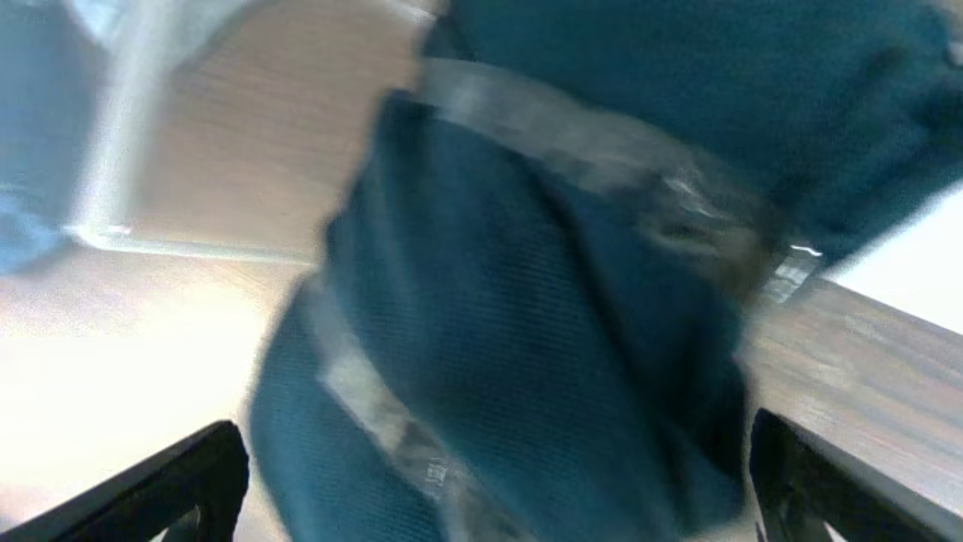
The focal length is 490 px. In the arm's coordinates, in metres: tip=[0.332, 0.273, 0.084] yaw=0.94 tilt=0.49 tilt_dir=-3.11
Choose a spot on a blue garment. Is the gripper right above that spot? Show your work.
Blue garment: at (572, 271)
Going straight down, the gripper lands at: (480, 443)
Error right in the image ≈ 0.016 m
Error up in the image ≈ 0.034 m
Image right, in the arm's axes = (cos(yaw), sin(yaw)) = (cos(0.94), sin(0.94)) = (0.590, 0.808)
Image up, in the arm's axes = (-sin(yaw), cos(yaw)) = (-0.808, 0.590)
Move = error right * image right + error up * image up = 0.016 * (0.590, 0.808) + 0.034 * (-0.808, 0.590) = (-0.018, 0.033) m
Target = tip + move = (0.332, 0.273) + (-0.018, 0.033) = (0.314, 0.306) m
Distance to move = sqrt((-0.018)^2 + 0.033^2) = 0.038 m
Lined up (within 0.02 m)? 0.038 >= 0.02, so no
